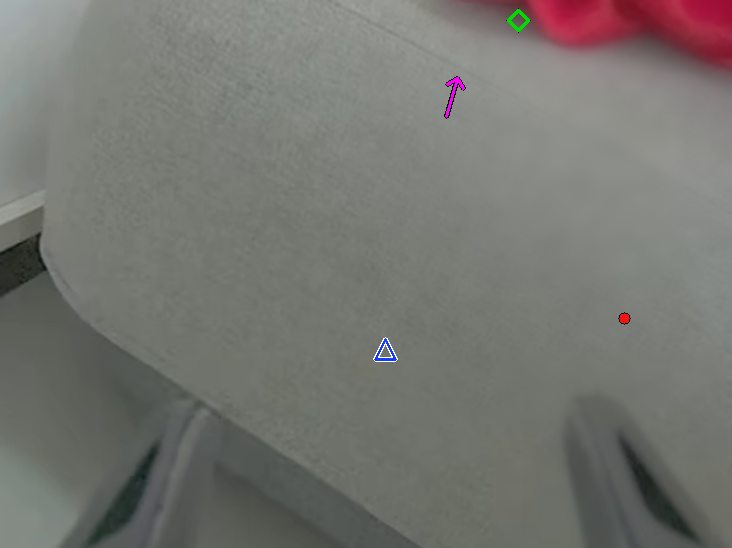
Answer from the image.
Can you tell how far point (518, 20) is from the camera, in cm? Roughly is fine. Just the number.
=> 39
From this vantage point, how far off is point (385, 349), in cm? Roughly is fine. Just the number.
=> 40
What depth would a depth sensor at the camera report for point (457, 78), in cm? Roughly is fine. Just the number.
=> 37
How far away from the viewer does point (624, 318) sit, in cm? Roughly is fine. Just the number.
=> 35
